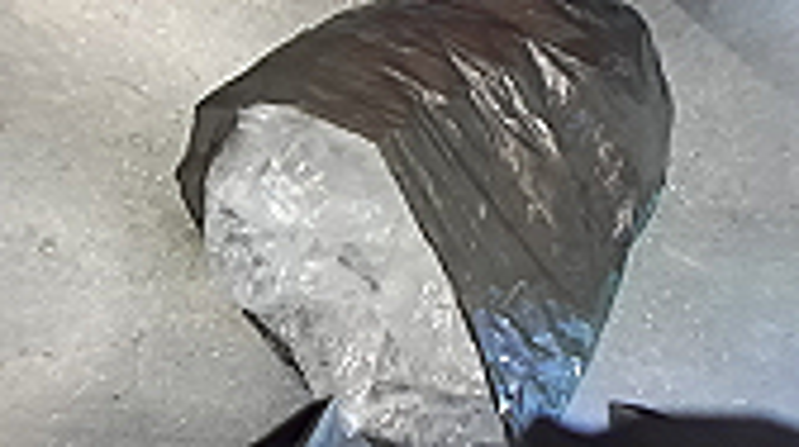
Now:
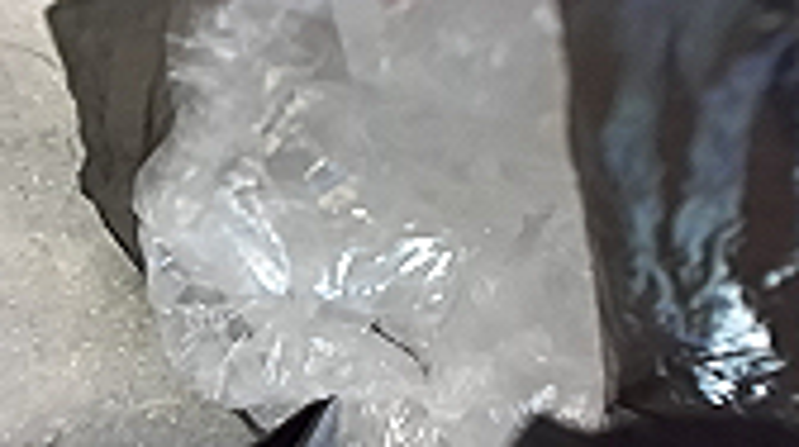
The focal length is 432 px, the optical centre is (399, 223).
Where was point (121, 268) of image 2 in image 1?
[180, 225]
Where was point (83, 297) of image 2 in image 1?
[156, 243]
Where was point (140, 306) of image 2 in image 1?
[191, 251]
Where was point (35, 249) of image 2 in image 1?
[127, 211]
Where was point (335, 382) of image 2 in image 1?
[314, 288]
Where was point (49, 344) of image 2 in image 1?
[136, 273]
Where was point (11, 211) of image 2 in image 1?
[112, 186]
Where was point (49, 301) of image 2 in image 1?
[136, 245]
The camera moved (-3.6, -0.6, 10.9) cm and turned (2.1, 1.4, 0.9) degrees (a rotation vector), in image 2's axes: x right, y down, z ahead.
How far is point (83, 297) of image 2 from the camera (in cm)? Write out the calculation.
Same point in image 1: (156, 243)
Lens distortion: small
With the camera's turn undone = (156, 243) rotated by (-2.1, -1.4, -0.9) degrees = (142, 263)
Parallax in x = 142 − 83 = 59 px
Pixels from centre = 142 − 399 = -257 px
Depth = (focal length × move right − pixels from centre × move ahead) / parallax = (432 × (-3.6) − (-257) × 10.9) / 59 = (-1555.2 − (-2801.3)) / 59 = 1246.1 / 59 = 21.1 cm
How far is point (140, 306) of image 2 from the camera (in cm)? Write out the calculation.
Same point in image 1: (191, 251)
Lens distortion: small
With the camera's turn undone = (191, 251) rotated by (-2.1, -1.4, -0.9) degrees = (178, 271)
Parallax in x = 178 − 140 = 38 px
Pixels from centre = 178 − 399 = -221 px
Depth = (focal length × move right − pixels from centre × move ahead) / parallax = (432 × (-3.6) − (-221) × 10.9) / 38 = (-1555.2 − (-2408.9)) / 38 = 853.7 / 38 = 22.5 cm
